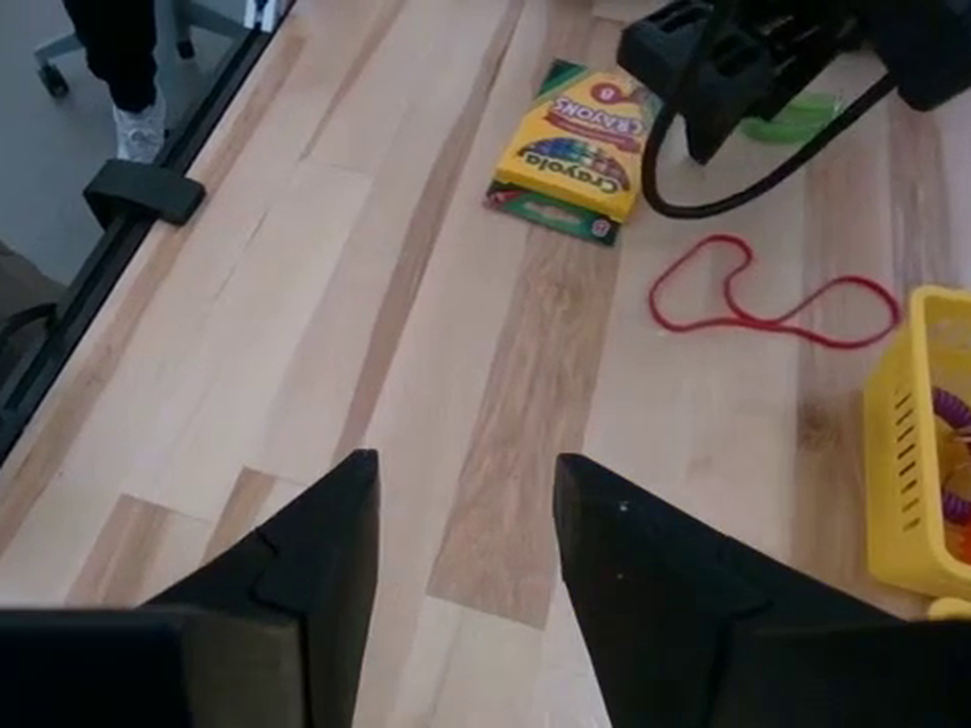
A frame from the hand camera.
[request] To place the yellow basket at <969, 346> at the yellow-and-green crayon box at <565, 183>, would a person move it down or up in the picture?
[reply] up
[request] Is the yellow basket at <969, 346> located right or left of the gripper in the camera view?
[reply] right
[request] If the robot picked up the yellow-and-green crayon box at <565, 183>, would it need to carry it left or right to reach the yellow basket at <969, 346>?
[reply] right
